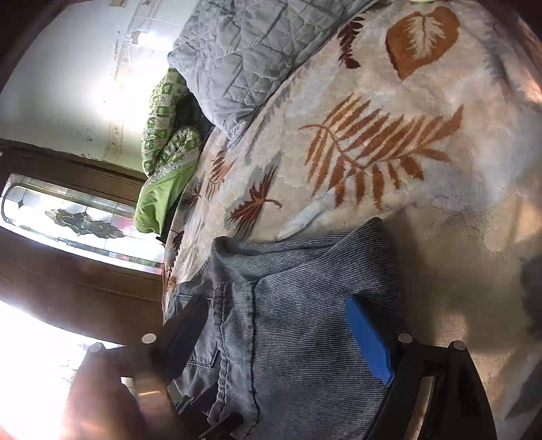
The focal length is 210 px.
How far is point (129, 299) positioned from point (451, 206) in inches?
47.45

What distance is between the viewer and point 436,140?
9.3 cm

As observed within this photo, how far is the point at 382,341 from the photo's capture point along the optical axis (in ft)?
0.221

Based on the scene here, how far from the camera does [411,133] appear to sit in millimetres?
111

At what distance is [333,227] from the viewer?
0.505ft

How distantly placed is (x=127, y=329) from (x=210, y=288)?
0.945 m

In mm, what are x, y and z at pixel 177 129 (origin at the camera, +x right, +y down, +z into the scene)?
(-325, -365, 568)

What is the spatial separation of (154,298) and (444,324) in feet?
3.875

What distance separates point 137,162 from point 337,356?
1.411m

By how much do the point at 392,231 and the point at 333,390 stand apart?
4.10 inches

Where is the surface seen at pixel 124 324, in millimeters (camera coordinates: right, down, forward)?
(-780, 443, 802)

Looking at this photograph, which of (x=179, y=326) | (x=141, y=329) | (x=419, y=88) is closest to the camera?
(x=179, y=326)

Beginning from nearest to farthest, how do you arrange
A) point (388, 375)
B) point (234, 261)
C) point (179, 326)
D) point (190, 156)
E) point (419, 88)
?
1. point (388, 375)
2. point (179, 326)
3. point (419, 88)
4. point (234, 261)
5. point (190, 156)

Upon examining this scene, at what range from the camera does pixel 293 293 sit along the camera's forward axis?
151 millimetres

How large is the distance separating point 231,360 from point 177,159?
57.3cm

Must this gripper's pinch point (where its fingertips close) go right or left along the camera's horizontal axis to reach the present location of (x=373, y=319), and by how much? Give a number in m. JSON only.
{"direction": "right", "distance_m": 0.044}

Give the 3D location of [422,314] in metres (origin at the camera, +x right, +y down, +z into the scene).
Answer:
(0.079, 0.040, 0.085)

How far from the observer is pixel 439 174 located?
3.53 inches

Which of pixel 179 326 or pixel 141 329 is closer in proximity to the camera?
pixel 179 326

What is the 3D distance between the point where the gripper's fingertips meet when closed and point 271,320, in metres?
0.044

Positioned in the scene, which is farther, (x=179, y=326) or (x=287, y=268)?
(x=287, y=268)

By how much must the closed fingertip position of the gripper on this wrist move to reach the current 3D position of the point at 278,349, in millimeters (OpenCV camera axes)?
(2, 48, 14)

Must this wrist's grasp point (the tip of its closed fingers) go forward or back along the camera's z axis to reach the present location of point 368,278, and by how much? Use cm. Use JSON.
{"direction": "back", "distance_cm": 2.5}

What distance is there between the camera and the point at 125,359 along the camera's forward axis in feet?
0.187

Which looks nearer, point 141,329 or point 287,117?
point 287,117

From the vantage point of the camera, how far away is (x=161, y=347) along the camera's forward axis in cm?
6.8

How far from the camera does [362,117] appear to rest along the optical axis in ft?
0.518
